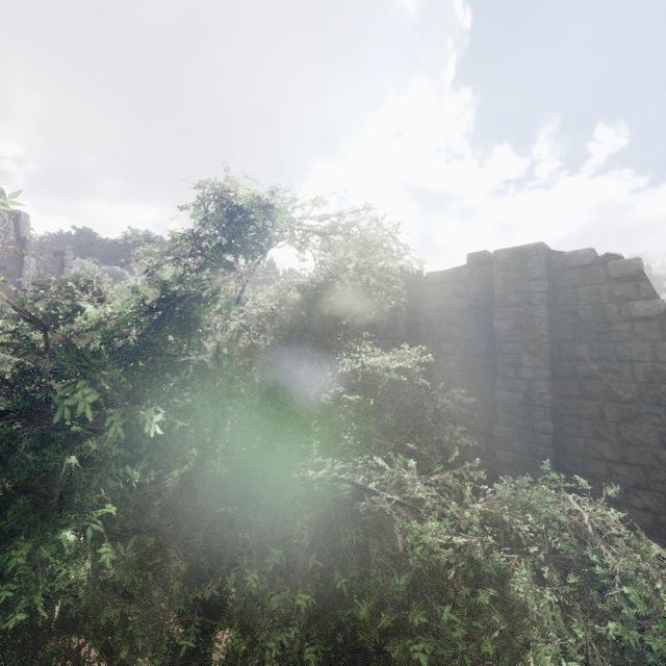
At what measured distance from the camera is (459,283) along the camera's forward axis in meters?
10.8

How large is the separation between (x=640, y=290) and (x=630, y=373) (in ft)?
6.28

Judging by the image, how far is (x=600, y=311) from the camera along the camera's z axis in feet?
26.8

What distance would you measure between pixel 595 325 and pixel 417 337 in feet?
16.4

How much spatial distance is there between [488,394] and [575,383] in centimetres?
221

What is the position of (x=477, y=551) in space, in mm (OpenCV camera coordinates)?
(1133, 1713, 2617)

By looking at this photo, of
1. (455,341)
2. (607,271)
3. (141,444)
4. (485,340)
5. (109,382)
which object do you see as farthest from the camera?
(455,341)

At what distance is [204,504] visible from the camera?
319 centimetres

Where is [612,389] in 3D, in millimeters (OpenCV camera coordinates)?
(6670, 1354, 7949)

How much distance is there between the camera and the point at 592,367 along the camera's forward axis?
823 cm

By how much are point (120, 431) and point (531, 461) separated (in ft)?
32.5

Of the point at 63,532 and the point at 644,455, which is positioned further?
the point at 644,455

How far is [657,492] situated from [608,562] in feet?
24.2

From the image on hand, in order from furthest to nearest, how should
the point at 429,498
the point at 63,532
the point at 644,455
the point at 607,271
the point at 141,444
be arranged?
the point at 607,271
the point at 644,455
the point at 141,444
the point at 429,498
the point at 63,532

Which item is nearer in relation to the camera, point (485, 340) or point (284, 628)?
point (284, 628)

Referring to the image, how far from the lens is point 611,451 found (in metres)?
7.90

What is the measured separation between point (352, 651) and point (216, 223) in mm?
4741

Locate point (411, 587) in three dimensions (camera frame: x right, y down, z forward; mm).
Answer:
(572, 1853, 2426)

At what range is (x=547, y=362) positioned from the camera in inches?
338

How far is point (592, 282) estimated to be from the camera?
8328mm

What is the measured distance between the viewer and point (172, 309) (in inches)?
126

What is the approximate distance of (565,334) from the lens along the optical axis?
8.66 m

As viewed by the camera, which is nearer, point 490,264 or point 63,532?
point 63,532
